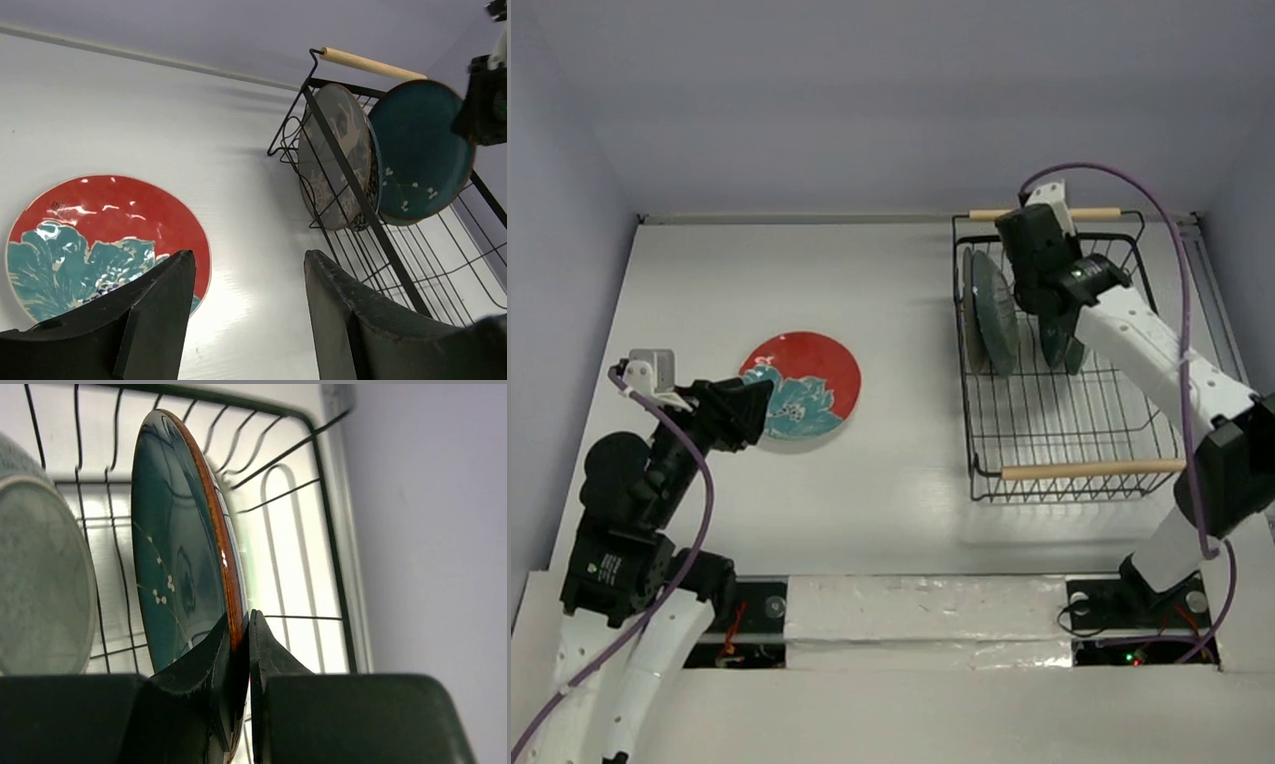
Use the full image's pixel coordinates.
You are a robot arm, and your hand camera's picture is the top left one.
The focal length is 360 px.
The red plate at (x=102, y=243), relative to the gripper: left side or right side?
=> left
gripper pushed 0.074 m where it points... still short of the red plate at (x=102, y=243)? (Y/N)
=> Y
